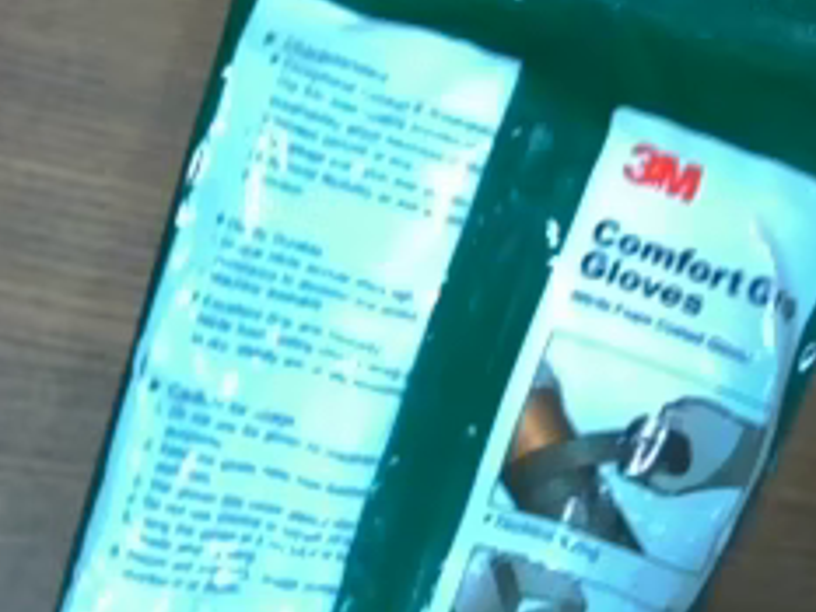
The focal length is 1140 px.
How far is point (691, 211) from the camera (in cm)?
22.8
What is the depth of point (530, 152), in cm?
22.2
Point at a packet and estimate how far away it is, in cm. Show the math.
Position in the image: (558, 120)
Opposite edges: (152, 283), (739, 512)
Apparent size = √((739 - 152)² + (512 - 283)²) = 630 px
Real size ≈ 12.6 cm
Distance = focal length × real size / apparent size = 1140 × 12.6 / 630 = 22.8 cm
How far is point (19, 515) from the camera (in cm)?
22.5
